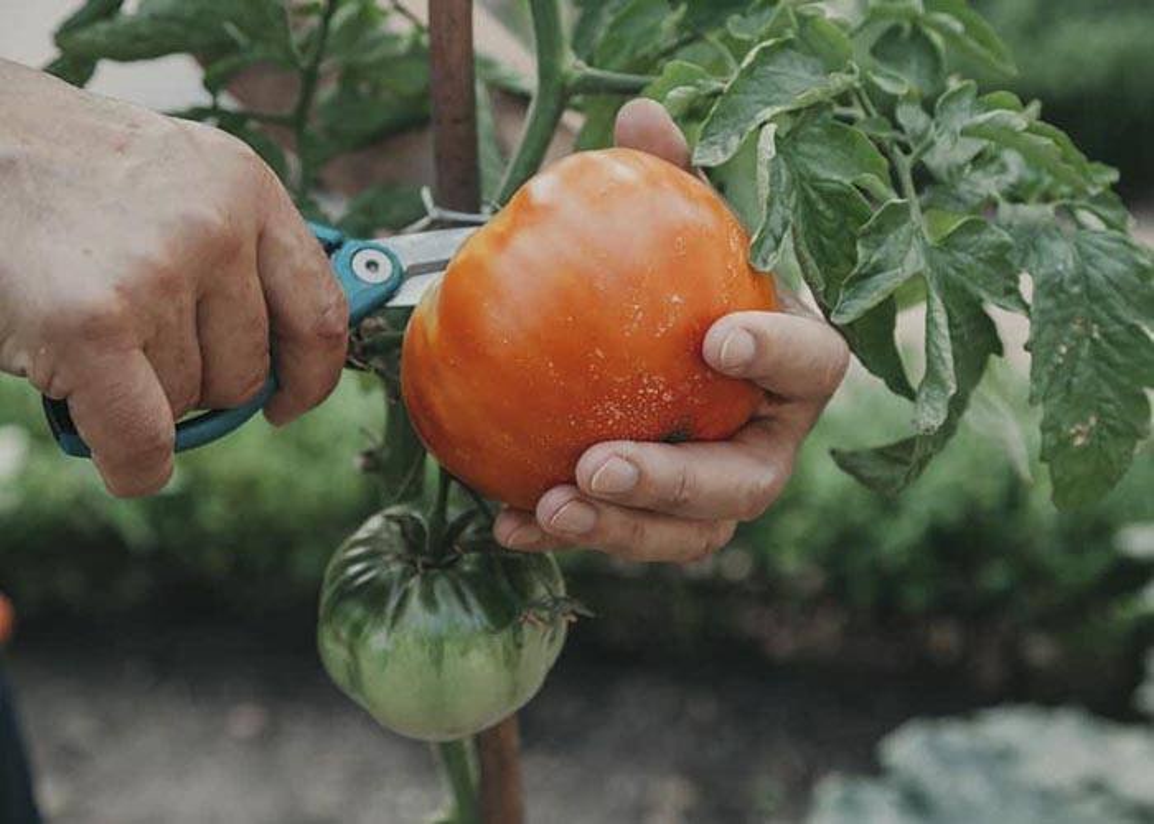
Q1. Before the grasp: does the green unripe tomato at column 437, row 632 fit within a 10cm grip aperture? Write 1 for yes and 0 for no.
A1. 1

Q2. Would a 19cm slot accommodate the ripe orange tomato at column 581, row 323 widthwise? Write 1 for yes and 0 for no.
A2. 1

